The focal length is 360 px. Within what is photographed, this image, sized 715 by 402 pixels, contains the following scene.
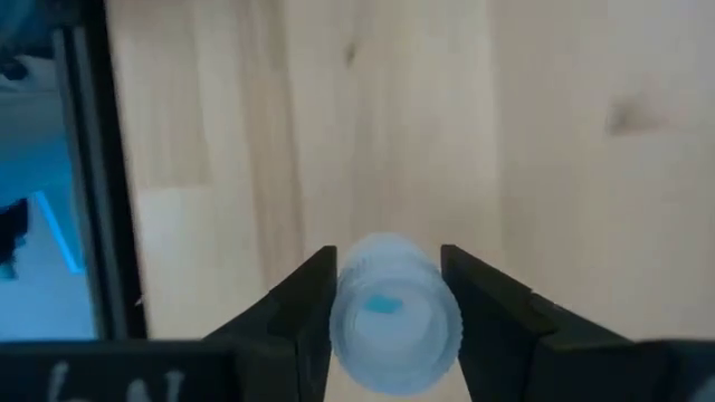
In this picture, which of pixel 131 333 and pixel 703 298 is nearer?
pixel 703 298

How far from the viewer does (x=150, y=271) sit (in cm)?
19.0

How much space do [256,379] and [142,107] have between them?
18.4 cm

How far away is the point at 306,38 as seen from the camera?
0.17 metres

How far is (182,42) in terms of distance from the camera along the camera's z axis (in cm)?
17.6

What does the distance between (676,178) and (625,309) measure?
60 millimetres

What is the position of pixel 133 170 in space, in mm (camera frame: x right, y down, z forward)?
(-119, -15, 185)

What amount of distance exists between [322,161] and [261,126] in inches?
1.35

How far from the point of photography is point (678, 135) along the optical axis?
14.7 centimetres

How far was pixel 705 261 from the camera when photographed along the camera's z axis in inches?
5.91

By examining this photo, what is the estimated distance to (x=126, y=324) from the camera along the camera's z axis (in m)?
0.19

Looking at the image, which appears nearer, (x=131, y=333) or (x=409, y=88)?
(x=409, y=88)

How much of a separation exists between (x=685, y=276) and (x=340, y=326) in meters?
0.16

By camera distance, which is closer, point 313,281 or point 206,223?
point 313,281

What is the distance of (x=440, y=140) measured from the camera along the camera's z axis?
16.1 centimetres

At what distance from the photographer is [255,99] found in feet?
0.56

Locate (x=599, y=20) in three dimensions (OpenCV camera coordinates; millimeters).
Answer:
(100, -75, 148)
